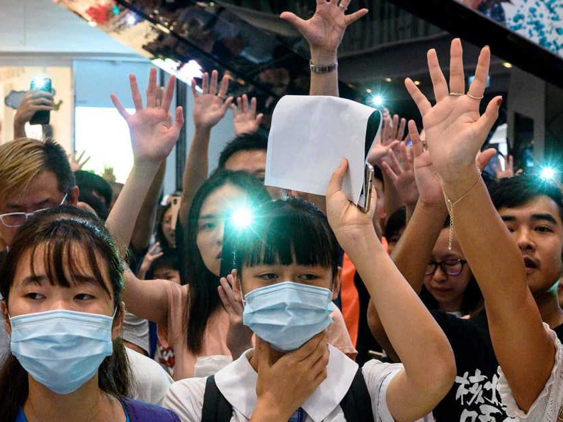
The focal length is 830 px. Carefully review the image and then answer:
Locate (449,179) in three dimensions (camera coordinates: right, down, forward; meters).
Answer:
(0.32, -0.06, 1.58)

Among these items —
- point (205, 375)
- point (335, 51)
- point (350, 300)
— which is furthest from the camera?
point (350, 300)

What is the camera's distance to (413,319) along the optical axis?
1.60 meters

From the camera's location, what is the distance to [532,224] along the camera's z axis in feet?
7.74

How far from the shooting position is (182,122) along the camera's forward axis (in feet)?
8.33

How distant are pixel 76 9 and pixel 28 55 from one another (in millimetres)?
4400

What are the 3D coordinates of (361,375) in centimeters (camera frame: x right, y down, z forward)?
(17, 35, 176)

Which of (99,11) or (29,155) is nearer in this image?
(29,155)

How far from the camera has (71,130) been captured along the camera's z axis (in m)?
8.94

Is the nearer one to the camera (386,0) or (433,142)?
(433,142)

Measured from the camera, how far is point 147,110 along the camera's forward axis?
98.2 inches

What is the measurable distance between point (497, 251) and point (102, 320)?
31.0 inches

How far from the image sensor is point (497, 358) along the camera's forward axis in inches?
66.3

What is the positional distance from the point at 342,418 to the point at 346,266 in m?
1.61

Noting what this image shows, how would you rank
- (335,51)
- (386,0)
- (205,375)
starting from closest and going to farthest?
(205,375)
(335,51)
(386,0)

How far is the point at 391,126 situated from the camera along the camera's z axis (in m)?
3.46

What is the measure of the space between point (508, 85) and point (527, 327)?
2.96 m

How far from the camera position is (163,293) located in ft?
7.97

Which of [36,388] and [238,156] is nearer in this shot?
[36,388]

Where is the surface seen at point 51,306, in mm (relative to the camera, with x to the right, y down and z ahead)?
(-448, 187, 1651)

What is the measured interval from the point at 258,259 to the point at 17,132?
7.03ft

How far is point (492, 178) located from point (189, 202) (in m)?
1.28

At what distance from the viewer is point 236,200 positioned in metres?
2.43
